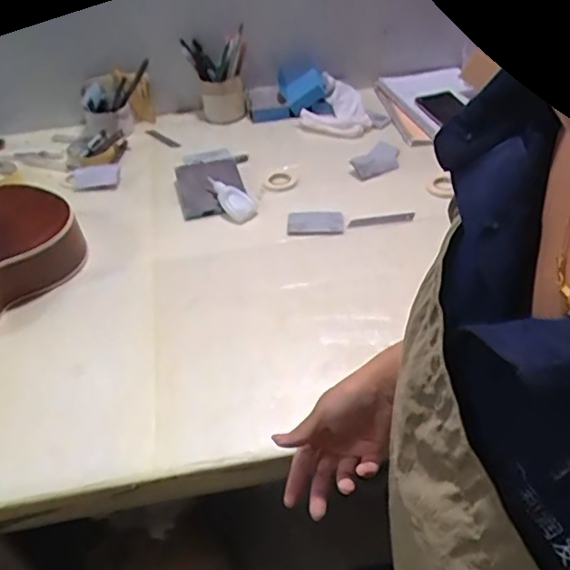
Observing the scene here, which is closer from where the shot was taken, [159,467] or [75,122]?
[159,467]

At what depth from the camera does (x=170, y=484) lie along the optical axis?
22.75 inches

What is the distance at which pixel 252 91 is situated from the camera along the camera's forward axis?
102.9 centimetres

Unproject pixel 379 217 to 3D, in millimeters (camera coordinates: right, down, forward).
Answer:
(135, -96, 837)

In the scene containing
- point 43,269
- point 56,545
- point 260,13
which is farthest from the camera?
point 260,13

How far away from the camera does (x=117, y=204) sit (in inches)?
34.31

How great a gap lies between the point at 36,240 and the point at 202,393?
0.28 m

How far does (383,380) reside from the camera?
52.3cm

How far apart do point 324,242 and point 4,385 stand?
431 mm

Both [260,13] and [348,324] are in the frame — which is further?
[260,13]

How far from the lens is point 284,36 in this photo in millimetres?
1033

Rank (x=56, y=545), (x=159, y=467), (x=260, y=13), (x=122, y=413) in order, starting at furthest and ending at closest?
(x=260, y=13) → (x=56, y=545) → (x=122, y=413) → (x=159, y=467)

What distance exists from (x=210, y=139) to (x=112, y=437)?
21.75 inches

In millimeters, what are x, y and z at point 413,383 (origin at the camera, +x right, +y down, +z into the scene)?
(60, 46, 276)

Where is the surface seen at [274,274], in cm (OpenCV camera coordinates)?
(-1.4, -1.4, 77.0)

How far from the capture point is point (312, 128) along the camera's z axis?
1.03 m

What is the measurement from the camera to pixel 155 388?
66.3cm

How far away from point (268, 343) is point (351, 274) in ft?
0.51

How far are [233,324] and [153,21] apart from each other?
546mm

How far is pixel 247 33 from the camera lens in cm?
98.1

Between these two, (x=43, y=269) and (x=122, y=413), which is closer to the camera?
(x=122, y=413)

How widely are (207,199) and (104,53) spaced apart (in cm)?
46.3

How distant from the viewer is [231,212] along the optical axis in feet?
2.77
